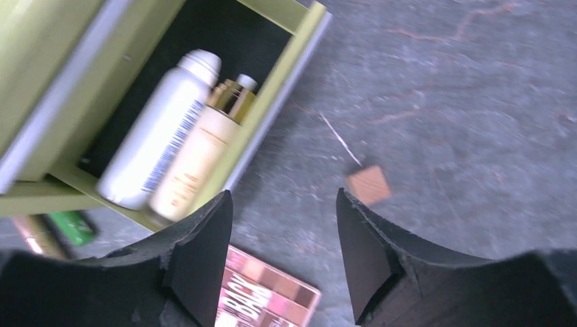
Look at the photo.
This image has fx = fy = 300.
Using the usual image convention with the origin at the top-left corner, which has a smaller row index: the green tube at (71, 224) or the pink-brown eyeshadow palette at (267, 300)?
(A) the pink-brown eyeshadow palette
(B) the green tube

B

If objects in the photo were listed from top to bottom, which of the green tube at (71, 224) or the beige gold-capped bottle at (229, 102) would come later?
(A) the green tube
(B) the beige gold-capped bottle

A

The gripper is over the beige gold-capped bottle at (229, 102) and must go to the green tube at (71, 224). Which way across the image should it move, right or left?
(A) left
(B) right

A

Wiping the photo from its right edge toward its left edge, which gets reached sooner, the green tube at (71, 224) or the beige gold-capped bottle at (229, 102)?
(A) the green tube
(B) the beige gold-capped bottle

B

